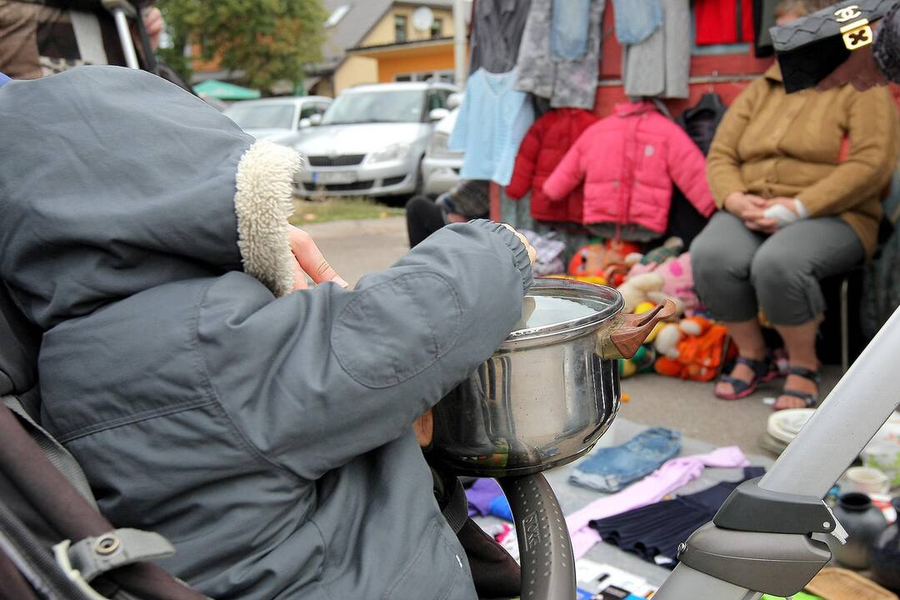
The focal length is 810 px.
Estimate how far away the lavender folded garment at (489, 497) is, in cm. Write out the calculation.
Edges: (466, 488), (512, 521)
Physical span ≈ 19.3 cm
Apparent span = √((512 − 466)² + (521 − 488)²) = 57 px
Depth = focal length × physical span ÷ apparent span = 810 × 19.3 ÷ 57 = 274.3 cm
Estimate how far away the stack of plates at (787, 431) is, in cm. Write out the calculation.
Edges: (810, 408), (773, 454)
Physical span ≈ 22.8 cm
Apparent span = √((810 − 773)² + (454 − 408)²) = 59 px
Depth = focal length × physical span ÷ apparent span = 810 × 22.8 ÷ 59 = 313.0 cm
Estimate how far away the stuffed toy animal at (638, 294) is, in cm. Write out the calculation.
Edges: (623, 299), (661, 275)
Physical span ≈ 23.5 cm
Apparent span = √((661 − 623)² + (299 − 275)²) = 45 px
Depth = focal length × physical span ÷ apparent span = 810 × 23.5 ÷ 45 = 423.0 cm
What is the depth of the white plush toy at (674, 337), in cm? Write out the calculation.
Edges: (659, 353), (695, 317)
Physical span ≈ 25.9 cm
Apparent span = √((695 − 659)² + (353 − 317)²) = 51 px
Depth = focal length × physical span ÷ apparent span = 810 × 25.9 ÷ 51 = 411.4 cm
